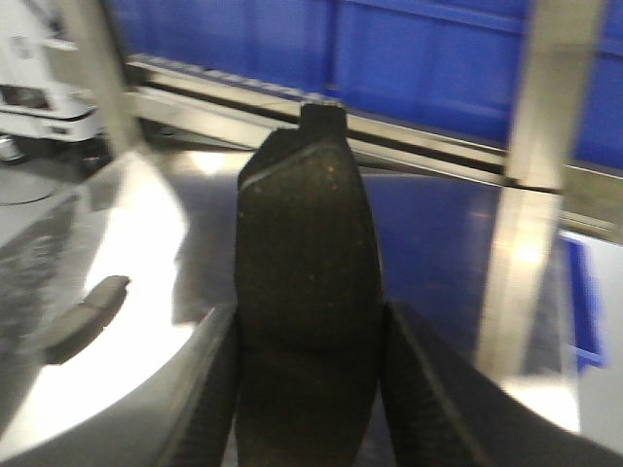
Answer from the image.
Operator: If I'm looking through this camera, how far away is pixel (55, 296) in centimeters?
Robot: 49.0
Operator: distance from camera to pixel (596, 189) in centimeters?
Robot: 64.2
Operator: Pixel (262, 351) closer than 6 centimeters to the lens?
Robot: no
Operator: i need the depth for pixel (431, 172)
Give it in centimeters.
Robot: 65.1
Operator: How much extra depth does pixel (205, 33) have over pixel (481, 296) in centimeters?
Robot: 32.9
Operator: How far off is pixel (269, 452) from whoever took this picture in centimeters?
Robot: 11.3
